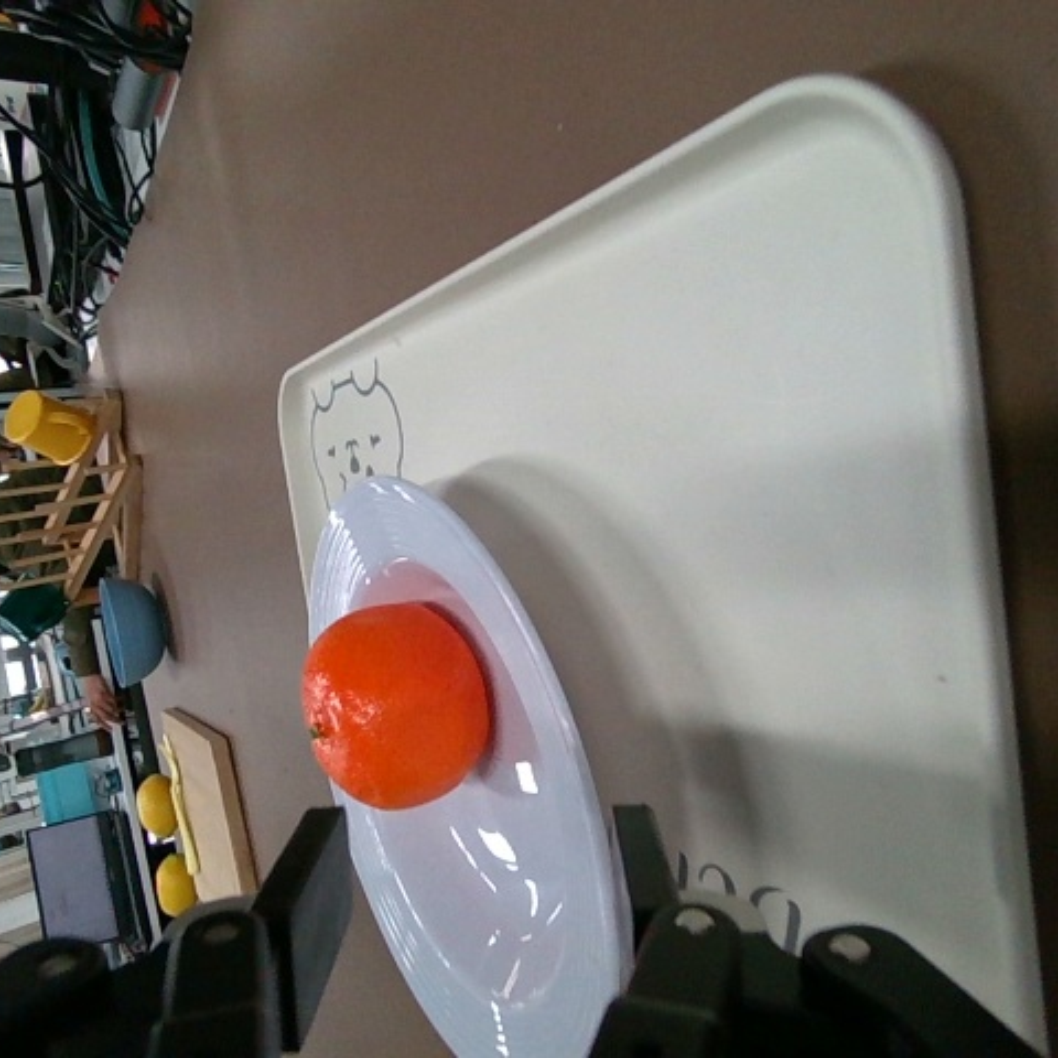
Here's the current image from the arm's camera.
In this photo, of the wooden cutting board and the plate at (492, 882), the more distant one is the wooden cutting board.
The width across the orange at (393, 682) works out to 6.4 centimeters.
